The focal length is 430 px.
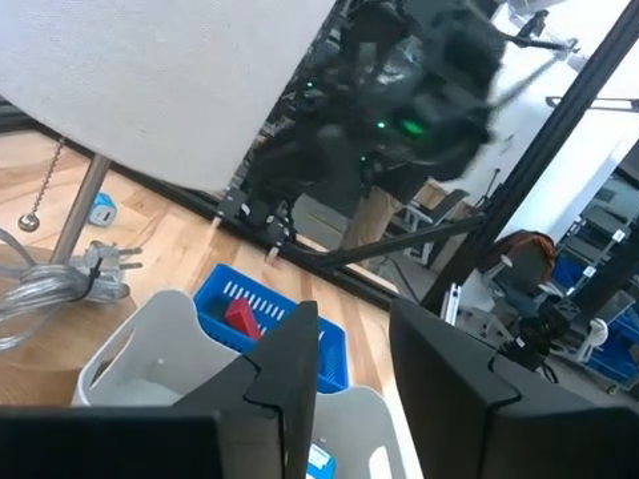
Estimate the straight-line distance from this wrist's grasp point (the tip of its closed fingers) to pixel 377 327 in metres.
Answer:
0.616

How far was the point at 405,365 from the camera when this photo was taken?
91 mm

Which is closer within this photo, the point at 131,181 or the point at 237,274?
the point at 237,274

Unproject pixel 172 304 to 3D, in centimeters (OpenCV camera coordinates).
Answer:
(-10.8, 4.7, 31.6)

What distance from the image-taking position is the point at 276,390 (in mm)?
62

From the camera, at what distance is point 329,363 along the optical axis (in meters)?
0.437

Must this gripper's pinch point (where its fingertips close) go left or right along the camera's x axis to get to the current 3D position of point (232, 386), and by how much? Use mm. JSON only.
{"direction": "left", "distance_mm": 23}

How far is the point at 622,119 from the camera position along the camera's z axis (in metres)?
3.719

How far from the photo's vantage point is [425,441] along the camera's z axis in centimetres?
8.1

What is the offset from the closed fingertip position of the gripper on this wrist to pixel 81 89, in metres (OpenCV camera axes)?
(-0.119, -0.089, 0.087)

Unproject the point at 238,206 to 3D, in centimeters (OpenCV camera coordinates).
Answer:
(-13.9, -5.6, 74.6)

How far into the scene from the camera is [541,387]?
0.062 m

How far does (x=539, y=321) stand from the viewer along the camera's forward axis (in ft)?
2.776

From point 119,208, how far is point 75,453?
2.008ft

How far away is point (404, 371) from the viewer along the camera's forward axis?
0.092 m

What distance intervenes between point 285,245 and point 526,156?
1.415 ft

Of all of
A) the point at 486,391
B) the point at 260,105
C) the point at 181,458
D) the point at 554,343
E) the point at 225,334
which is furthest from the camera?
the point at 554,343

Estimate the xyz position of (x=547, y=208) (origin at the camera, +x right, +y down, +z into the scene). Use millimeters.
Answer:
(2132, -292, 4009)

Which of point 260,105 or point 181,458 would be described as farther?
point 260,105

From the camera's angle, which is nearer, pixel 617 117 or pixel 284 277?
pixel 284 277

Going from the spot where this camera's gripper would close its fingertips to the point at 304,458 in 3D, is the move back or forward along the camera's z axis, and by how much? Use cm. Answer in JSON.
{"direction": "back", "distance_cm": 3.1}

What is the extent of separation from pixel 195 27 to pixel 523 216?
4349 mm

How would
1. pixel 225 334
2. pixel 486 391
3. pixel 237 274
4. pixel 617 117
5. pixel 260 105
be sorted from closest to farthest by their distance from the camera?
pixel 486 391 → pixel 260 105 → pixel 225 334 → pixel 237 274 → pixel 617 117

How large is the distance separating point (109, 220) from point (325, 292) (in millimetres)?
353

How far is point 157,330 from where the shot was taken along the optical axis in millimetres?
317

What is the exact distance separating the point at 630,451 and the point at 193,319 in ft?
1.042

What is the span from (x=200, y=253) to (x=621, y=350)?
5.563m
